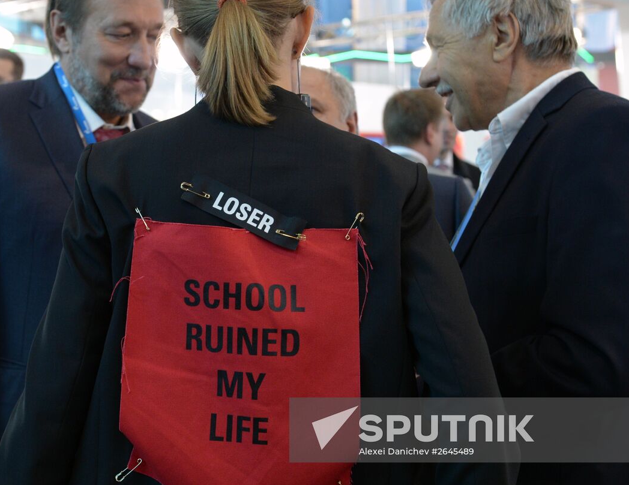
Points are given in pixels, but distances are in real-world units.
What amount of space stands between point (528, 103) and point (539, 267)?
39cm

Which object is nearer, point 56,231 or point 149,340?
point 149,340

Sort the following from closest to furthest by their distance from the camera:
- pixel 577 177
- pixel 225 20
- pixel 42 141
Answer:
pixel 225 20, pixel 577 177, pixel 42 141

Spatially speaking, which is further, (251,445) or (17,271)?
(17,271)

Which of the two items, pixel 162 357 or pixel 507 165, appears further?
pixel 507 165

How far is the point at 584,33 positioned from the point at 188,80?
222 inches

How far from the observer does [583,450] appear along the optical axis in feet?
5.11

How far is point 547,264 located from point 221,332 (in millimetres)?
714

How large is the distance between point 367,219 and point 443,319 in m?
0.18

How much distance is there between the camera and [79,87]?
6.55 ft

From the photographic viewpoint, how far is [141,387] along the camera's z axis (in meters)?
1.14

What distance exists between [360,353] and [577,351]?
1.65ft

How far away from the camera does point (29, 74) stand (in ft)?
25.5

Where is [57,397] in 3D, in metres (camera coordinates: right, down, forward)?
(-0.39, 0.23, 1.16)

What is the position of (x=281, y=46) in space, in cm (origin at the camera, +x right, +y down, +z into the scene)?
(-5, -30, 118)

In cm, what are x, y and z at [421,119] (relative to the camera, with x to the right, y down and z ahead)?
(54, -62, 388)

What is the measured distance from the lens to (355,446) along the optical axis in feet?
3.78

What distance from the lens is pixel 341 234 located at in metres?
1.13

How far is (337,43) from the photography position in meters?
10.8

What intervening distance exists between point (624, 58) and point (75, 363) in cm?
735

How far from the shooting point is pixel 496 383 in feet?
3.87

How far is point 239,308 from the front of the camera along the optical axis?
1.11 m

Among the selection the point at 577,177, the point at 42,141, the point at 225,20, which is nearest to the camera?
the point at 225,20
